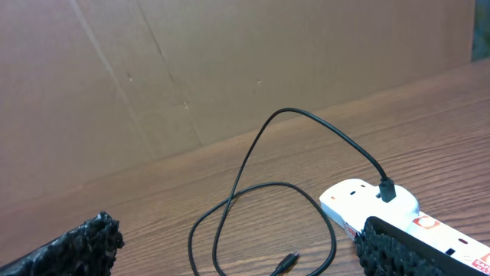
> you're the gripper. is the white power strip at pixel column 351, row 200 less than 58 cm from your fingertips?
Yes.
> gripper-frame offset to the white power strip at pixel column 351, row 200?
Right 12.6 cm, down 11.7 cm, forward 16.2 cm.
